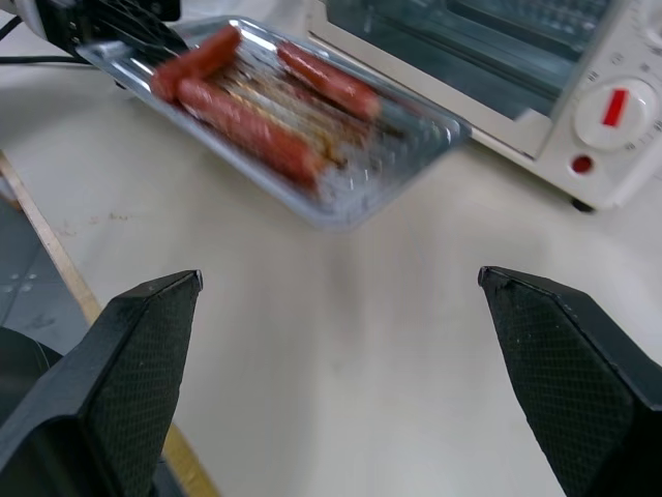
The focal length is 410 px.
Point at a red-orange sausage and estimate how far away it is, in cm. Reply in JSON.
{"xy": [276, 145], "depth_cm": 21.8}
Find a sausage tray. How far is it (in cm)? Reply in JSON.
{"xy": [355, 147], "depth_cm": 24.2}
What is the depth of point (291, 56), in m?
0.29
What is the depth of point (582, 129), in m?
0.26
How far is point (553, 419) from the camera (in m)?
0.07
